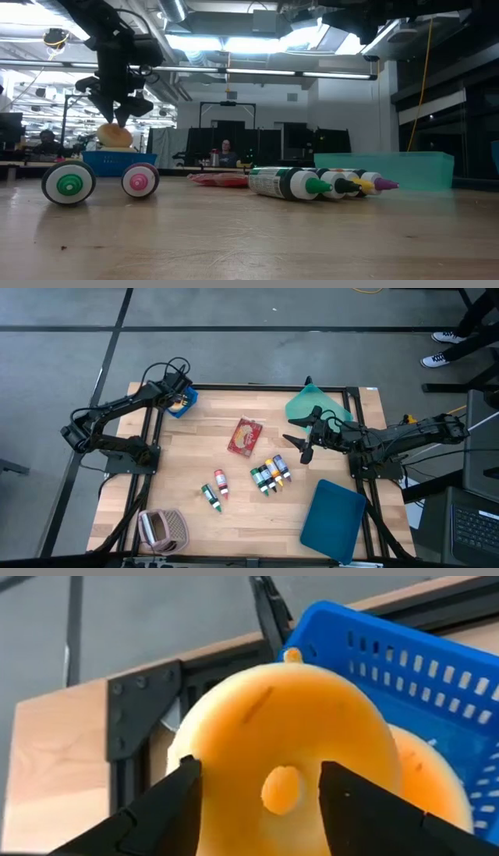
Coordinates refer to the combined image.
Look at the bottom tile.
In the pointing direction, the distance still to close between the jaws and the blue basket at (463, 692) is 7.8 cm.
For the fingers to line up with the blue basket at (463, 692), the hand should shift 10.2 cm to the right.
